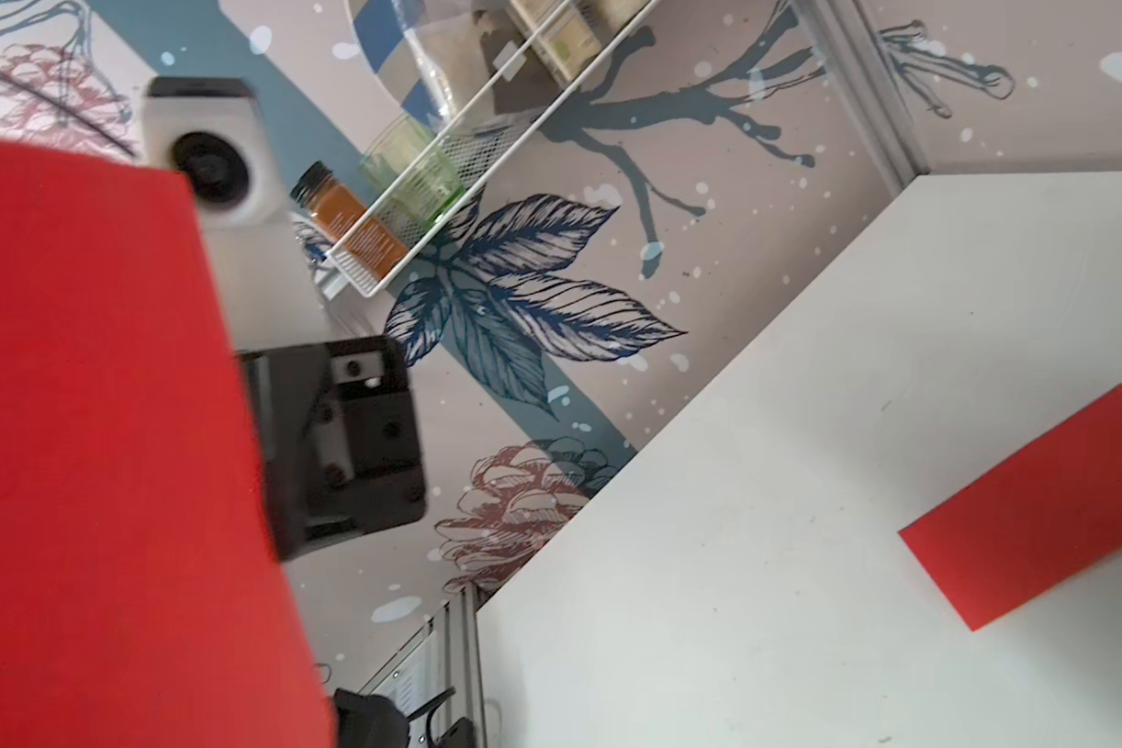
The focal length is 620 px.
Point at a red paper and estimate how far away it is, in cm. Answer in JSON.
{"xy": [1116, 470], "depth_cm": 33.5}
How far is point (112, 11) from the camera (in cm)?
56.1
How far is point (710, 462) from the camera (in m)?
0.62
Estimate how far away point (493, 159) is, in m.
0.58
